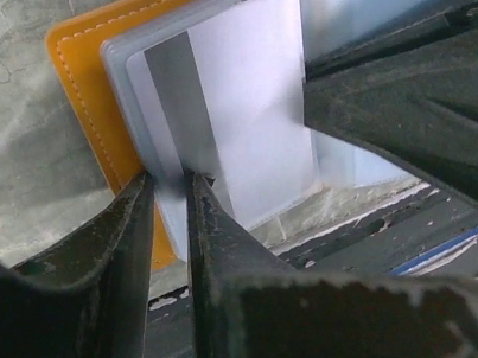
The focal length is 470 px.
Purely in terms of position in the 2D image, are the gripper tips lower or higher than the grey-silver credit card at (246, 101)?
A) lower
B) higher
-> A
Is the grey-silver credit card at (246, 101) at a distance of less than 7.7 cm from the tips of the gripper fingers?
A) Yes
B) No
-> A
